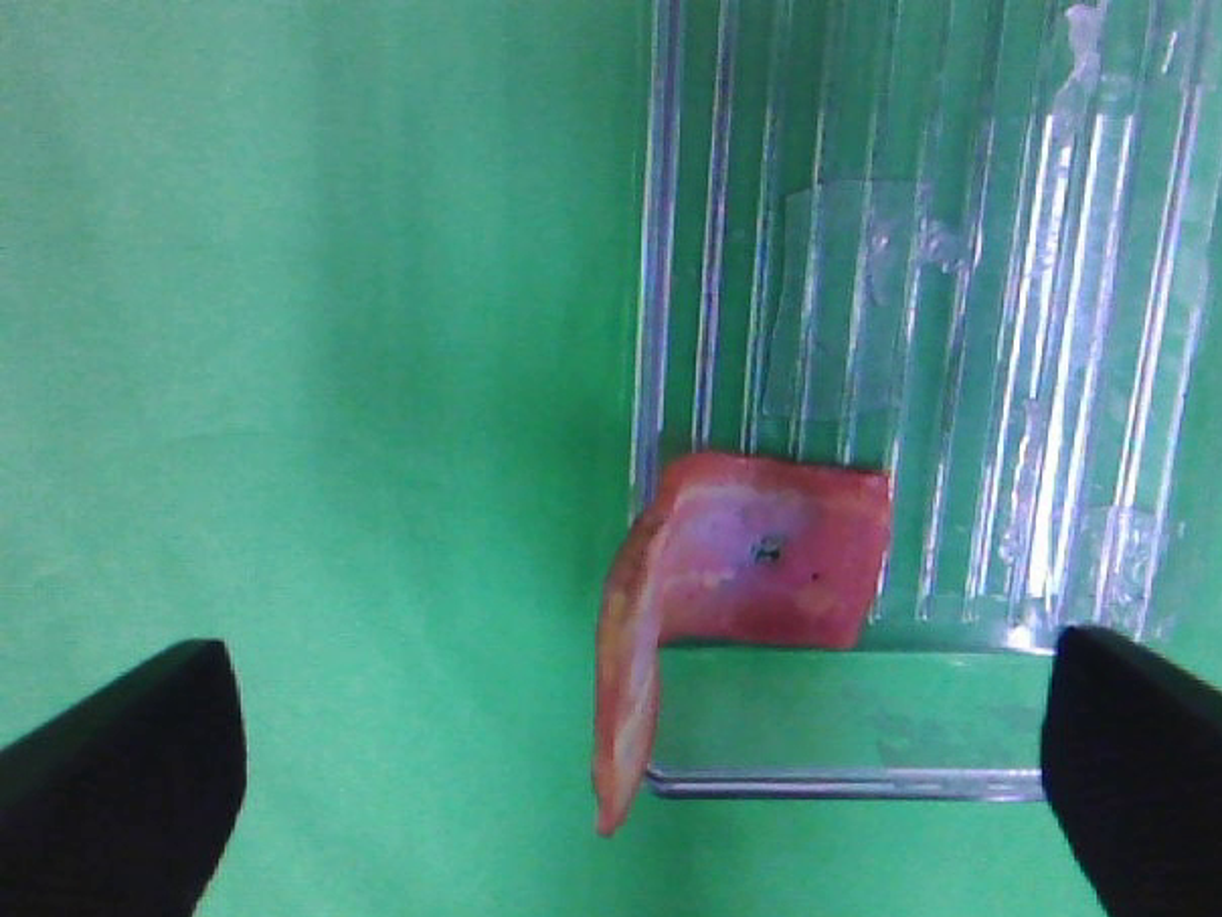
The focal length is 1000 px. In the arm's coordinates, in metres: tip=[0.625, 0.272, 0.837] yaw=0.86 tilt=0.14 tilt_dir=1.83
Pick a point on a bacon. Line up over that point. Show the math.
Bacon: pixel (759, 553)
Spot straight below the gripper: (628, 629)
Offset right in the picture ~ 0.037 m
Offset up in the picture ~ -0.020 m, ignoring height (the point only appears above the landing spot because of the viewpoint)
Picture right, in the arm's axes = (cos(yaw), sin(yaw)) = (cos(0.86), sin(0.86)) = (0.652, 0.758)
Picture up, in the arm's axes = (-sin(yaw), cos(yaw)) = (-0.758, 0.652)
Move = offset right * picture right + offset up * picture up = 0.037 * (0.652, 0.758) + (-0.020) * (-0.758, 0.652) = (0.039, 0.015) m
Goal = tip + move = (0.625, 0.272) + (0.039, 0.015) = (0.664, 0.287) m
Distance to move = sqrt(0.039**2 + 0.015**2) = 0.042 m
Lined up before moving (within 0.02 m)? 0.042 >= 0.02, so no
